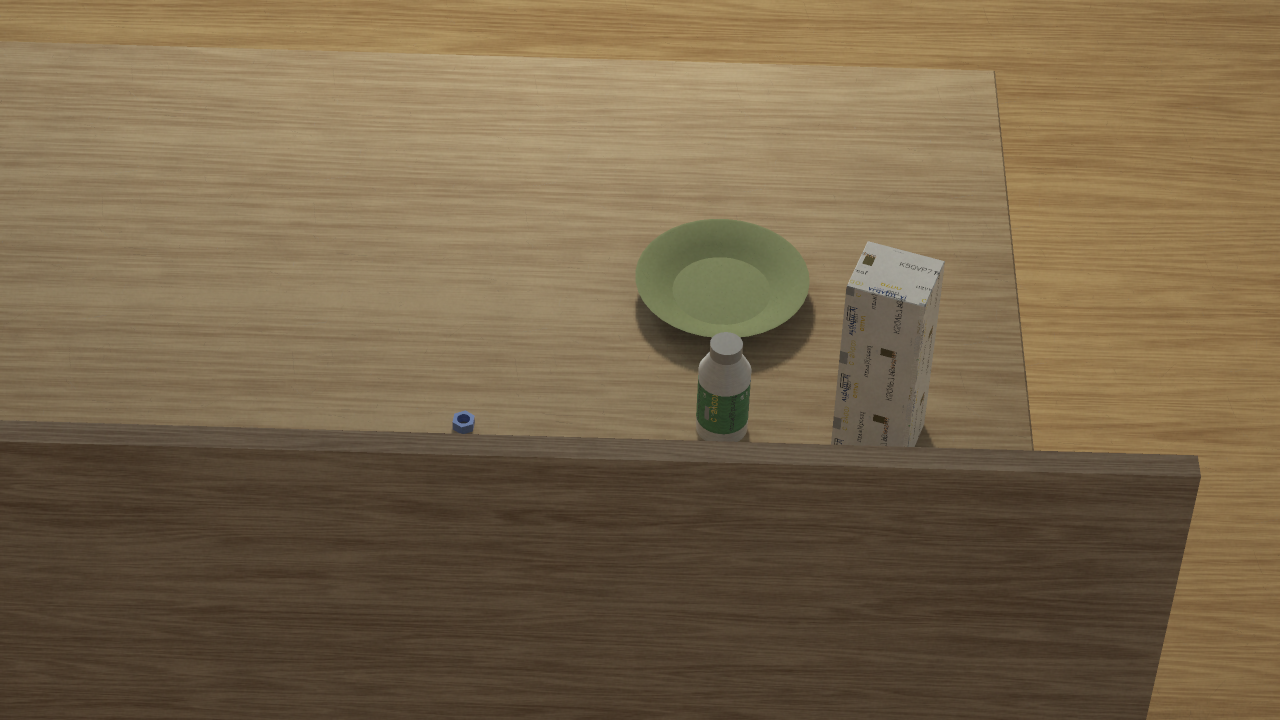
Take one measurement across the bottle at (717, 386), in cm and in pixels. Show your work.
True size ~ 4.7 cm
Edge pixels: (698, 385), (749, 388)
Size in the image = sqrt((749 - 698)**2 + (388 - 385)**2) = 51 px
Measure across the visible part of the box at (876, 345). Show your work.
True size ~ 8.4 cm
Edge pixels: (841, 341), (932, 353)
Size in the image = sqrt((932 - 841)**2 + (353 - 341)**2) = 92 px
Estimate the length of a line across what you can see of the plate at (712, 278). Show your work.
True size ~ 17.0 cm
Edge pixels: (635, 278), (808, 278)
Size in the image = 808 - 635 = 173 px
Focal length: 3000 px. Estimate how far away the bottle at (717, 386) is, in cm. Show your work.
Depth = focal length * true size / size in the image = 3000 * 4.7 / 51 = 276.5 cm
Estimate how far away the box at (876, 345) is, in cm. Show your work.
Depth = focal length * true size / size in the image = 3000 * 8.4 / 92 = 273.9 cm
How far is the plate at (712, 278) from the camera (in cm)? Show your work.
Depth = focal length * true size / size in the image = 3000 * 17.0 / 173 = 294.8 cm
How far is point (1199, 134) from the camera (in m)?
4.11
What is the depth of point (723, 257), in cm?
298.3
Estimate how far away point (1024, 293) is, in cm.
387.2
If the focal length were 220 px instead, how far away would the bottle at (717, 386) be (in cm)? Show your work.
Depth = focal length * true size / size in the image = 220 * 4.7 / 51 = 20.3 cm
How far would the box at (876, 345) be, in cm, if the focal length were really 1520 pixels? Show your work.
Depth = focal length * true size / size in the image = 1520 * 8.4 / 92 = 138.8 cm
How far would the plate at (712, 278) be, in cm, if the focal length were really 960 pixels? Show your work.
Depth = focal length * true size / size in the image = 960 * 17.0 / 173 = 94.3 cm
